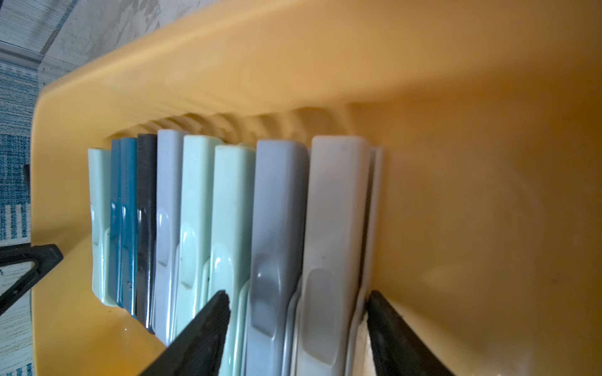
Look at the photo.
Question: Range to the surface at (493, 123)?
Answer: Its depth is about 81 mm.

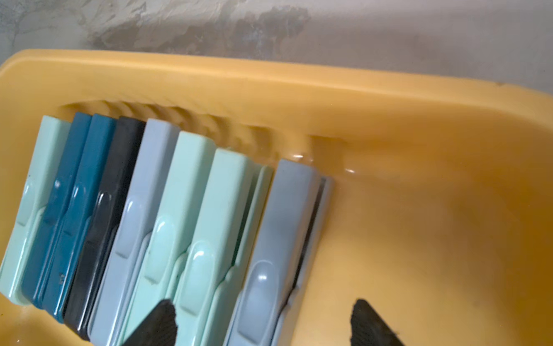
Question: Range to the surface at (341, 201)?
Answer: Its depth is about 163 mm.

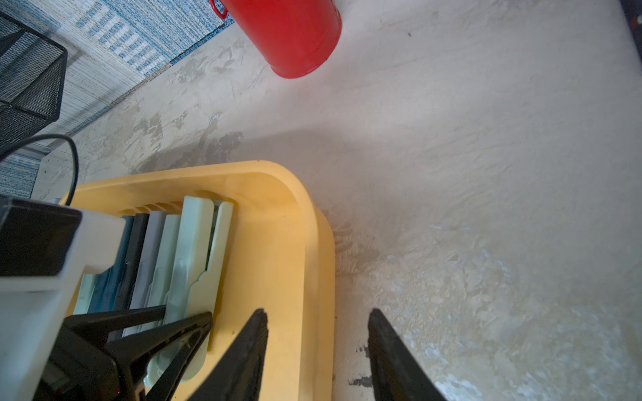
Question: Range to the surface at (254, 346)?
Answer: Its depth is about 76 mm.

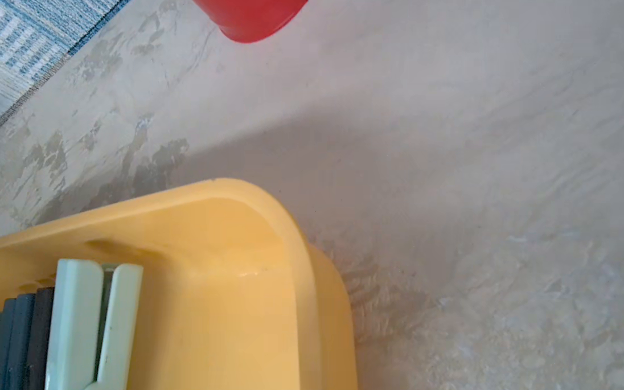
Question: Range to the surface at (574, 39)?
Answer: Its depth is about 178 mm.

